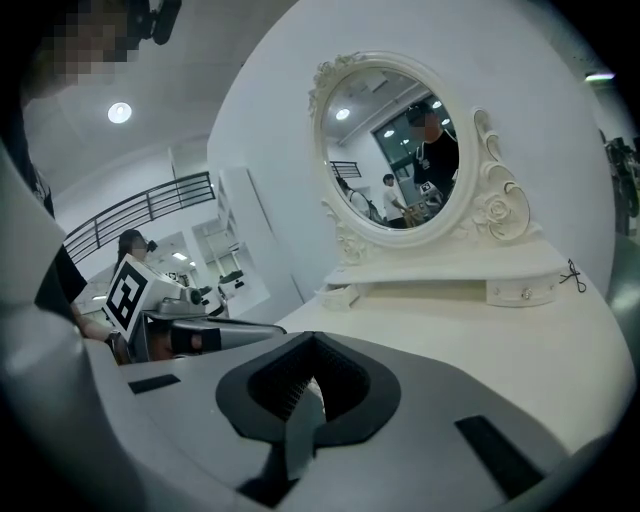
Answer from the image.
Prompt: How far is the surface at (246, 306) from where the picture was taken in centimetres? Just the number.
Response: 118.8

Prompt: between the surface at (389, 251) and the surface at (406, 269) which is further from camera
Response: surface at (389, 251)

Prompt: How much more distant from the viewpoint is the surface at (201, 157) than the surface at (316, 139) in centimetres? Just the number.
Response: 245.8

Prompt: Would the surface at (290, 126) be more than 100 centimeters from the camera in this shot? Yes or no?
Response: No.

